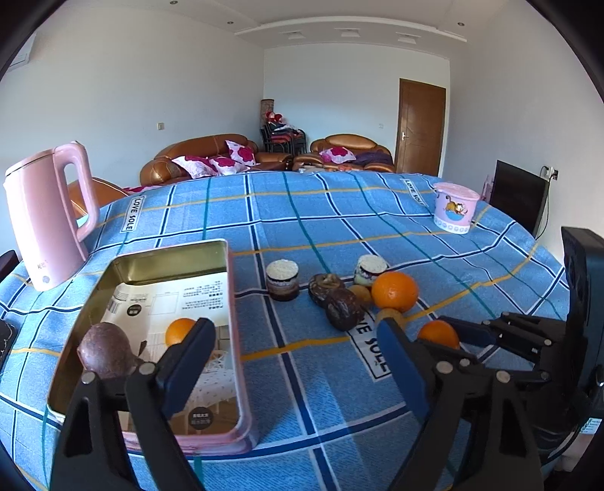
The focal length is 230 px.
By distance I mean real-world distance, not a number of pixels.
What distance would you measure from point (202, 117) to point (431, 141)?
151.24 inches

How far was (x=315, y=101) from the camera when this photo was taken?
3.559 metres

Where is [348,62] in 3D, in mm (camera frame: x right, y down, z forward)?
(962, -3536, 2976)

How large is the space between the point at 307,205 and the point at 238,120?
12.396ft

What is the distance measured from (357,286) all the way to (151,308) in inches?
8.58

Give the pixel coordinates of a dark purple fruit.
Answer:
(106, 351)

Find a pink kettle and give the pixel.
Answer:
(49, 219)

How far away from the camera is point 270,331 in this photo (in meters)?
0.195

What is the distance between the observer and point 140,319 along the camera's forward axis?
195 millimetres

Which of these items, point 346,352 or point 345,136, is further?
point 345,136

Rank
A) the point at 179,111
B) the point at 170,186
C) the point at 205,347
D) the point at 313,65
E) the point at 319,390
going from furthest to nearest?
the point at 313,65 > the point at 179,111 > the point at 170,186 > the point at 319,390 > the point at 205,347

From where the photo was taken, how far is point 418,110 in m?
3.065

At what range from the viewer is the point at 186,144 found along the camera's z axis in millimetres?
2315

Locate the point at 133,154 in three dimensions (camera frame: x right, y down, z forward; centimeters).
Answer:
(-174.4, -111.8, 185.2)

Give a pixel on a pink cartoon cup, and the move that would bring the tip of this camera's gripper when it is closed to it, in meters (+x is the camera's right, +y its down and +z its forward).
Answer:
(453, 206), offset (0.305, -0.135, 0.231)

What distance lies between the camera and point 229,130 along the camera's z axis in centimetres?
320.2

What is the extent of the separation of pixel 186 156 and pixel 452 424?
102.21 inches

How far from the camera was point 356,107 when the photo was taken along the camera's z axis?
339.6 centimetres

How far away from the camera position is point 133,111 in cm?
162.6

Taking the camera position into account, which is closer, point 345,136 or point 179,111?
point 179,111

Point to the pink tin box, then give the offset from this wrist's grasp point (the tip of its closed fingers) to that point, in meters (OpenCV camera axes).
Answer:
(236,340), offset (-0.038, 0.018, 0.009)
